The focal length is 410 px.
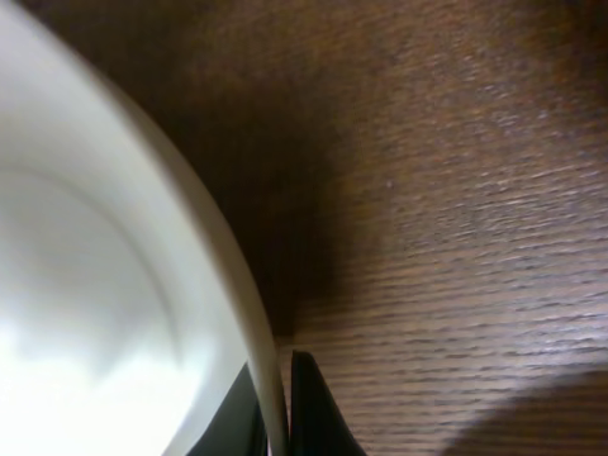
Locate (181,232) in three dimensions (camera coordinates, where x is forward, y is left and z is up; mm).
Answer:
(107, 32, -1)

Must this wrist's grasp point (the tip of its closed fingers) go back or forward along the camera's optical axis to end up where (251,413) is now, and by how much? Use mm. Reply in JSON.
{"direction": "back", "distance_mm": 28}

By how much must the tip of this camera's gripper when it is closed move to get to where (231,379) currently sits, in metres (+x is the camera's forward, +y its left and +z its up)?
(0.017, 0.012, -0.007)

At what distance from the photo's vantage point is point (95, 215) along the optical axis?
0.111m

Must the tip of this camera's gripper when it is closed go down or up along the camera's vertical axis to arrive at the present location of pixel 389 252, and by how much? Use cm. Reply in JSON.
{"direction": "up", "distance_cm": 2.9}

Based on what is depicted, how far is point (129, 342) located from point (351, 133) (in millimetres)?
85

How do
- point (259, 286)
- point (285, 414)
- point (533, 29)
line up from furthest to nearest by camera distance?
point (259, 286) > point (533, 29) > point (285, 414)

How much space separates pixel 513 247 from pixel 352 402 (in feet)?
0.182

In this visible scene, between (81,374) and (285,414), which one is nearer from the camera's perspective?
(285,414)

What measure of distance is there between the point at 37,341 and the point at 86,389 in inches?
0.85

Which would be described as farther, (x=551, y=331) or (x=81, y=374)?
(x=81, y=374)

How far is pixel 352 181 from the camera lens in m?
0.100

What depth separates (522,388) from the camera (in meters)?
0.101

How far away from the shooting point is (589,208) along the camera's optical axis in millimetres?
92

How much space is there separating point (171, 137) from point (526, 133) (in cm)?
8.4

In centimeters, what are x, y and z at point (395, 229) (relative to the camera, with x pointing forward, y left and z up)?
(10.0, -2.2, 0.0)

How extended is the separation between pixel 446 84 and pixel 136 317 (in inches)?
3.94

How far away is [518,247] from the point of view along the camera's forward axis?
0.096 m

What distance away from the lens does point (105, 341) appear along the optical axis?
117 millimetres

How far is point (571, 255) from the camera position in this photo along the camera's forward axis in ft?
0.311

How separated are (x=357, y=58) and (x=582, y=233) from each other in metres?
0.062

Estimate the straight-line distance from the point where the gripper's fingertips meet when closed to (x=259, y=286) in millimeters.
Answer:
24

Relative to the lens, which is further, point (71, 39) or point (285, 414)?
point (71, 39)

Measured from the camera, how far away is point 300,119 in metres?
0.100

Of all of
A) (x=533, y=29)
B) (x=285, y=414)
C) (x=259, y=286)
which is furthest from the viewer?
(x=259, y=286)

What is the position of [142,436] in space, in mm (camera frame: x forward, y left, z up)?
(121, 49, -64)

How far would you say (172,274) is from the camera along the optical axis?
0.110 metres
